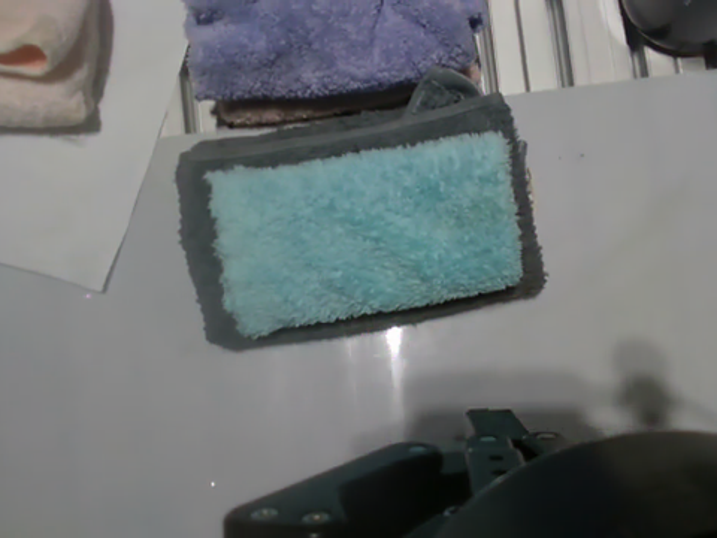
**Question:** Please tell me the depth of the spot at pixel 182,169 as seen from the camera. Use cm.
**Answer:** I'd say 35.6 centimetres.

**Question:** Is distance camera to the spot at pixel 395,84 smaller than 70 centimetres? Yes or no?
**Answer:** Yes.

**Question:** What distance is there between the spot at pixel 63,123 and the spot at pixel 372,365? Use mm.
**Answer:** roughly 229 millimetres

